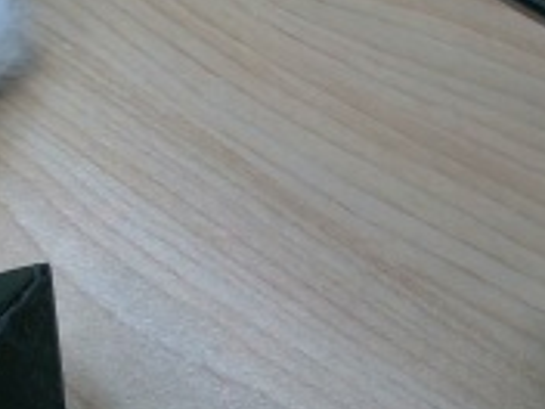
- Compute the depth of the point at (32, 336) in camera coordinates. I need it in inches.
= 3.2
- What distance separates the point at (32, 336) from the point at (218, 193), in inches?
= 1.9
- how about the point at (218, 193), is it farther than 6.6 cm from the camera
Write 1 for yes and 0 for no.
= 1
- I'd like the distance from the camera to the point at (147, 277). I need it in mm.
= 114
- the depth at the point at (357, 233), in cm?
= 11.8
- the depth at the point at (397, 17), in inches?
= 5.8
